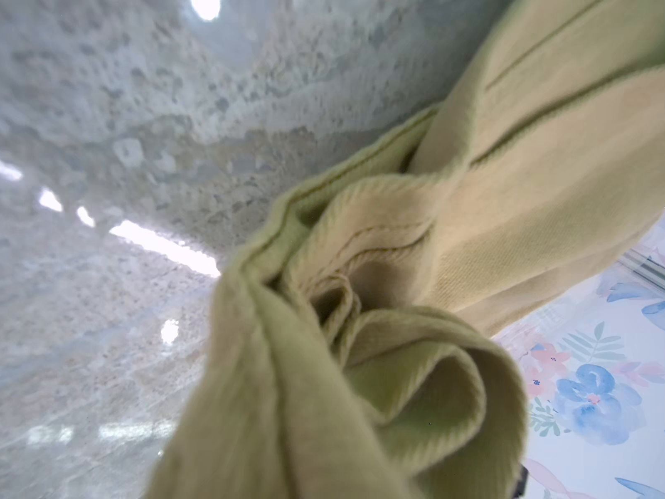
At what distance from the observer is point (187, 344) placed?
0.105 meters

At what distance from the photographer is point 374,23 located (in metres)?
0.070

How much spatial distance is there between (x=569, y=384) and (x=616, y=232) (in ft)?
2.316

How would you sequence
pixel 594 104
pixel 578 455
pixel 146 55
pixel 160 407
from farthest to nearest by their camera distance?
pixel 578 455
pixel 160 407
pixel 594 104
pixel 146 55

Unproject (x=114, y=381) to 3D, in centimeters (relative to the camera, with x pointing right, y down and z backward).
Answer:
(-8.2, 4.6, -9.8)

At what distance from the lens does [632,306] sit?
26.04 inches

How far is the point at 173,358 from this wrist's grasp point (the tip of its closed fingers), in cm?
5.9

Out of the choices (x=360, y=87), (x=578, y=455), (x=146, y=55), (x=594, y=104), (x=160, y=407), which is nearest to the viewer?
(x=146, y=55)

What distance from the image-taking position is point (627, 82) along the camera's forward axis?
101mm

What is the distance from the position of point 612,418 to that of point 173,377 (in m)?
0.863

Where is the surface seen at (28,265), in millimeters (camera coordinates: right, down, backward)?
(-73, 3, -62)

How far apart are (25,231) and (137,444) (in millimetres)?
123

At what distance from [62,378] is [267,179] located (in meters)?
0.093

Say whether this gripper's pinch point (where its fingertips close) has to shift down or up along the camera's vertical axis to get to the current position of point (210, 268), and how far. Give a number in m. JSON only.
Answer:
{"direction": "up", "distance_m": 0.046}

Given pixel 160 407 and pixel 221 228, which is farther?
pixel 160 407

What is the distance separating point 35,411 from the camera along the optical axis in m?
0.088

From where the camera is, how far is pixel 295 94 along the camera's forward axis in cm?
7.0

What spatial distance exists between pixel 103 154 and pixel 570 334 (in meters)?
0.905

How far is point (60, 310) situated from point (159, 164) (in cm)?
5.0

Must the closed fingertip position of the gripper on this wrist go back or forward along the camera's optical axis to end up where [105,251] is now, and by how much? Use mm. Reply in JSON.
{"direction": "back", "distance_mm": 25}

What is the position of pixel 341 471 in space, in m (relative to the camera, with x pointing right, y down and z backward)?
(0.002, 0.038, -0.051)

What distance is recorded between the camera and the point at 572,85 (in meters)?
0.094

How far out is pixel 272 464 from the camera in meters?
0.052

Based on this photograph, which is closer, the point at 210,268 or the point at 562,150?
the point at 210,268

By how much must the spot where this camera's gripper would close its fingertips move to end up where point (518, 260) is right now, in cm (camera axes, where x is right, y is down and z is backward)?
(9.8, -4.7, -5.1)

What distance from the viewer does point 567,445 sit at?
2.077 feet
